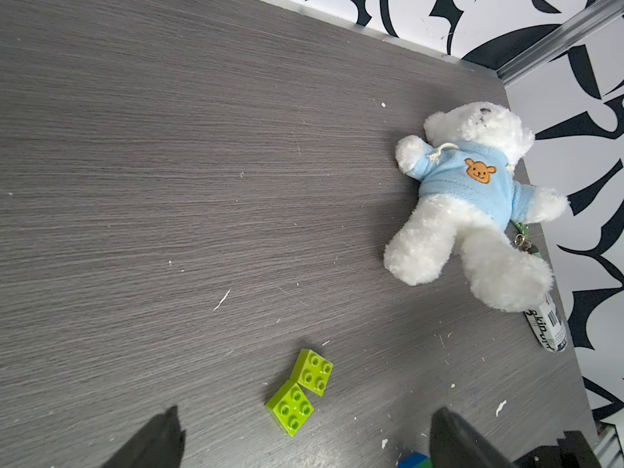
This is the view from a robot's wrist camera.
distance, fingertips to the blue brick at [416, 458] (cm)	34.2
gripper lateral delta to the green brick at [289, 406] (cm; positive means right)	-0.9
fingertip approach offset of the green brick at [289, 406] (cm)	13.8
